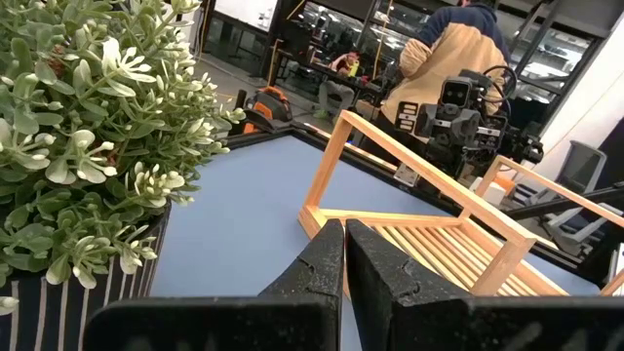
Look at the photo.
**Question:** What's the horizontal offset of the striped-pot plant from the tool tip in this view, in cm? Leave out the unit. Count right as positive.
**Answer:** -8.7

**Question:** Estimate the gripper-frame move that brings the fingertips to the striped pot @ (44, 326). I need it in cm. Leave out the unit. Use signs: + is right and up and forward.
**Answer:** [-12.3, -4.7, +0.4]

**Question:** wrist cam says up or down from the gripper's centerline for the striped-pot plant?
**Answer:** up

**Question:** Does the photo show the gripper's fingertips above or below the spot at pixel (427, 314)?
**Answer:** above

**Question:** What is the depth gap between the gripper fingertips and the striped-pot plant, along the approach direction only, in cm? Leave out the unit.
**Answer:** 2.4

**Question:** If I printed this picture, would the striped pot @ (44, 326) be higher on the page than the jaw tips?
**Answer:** no

